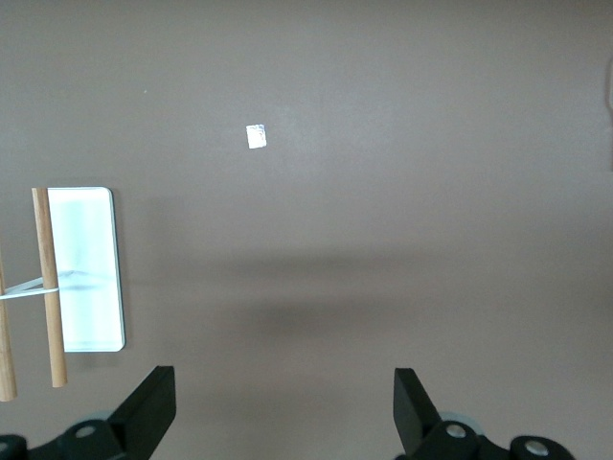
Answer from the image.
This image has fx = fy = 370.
The white tray @ (85, 268) is how far from the camera? Report lengths in inches.
21.0 in
Determine whether the surface at (198, 32) is positioned at a distance of less than 15 in from the camera.
No
camera to the surface at (195, 214) distance pls
Report lengths in inches.
20.8 in
Find the distance between the surface at (267, 33) and the camera. Report lengths in inches.
19.5 in
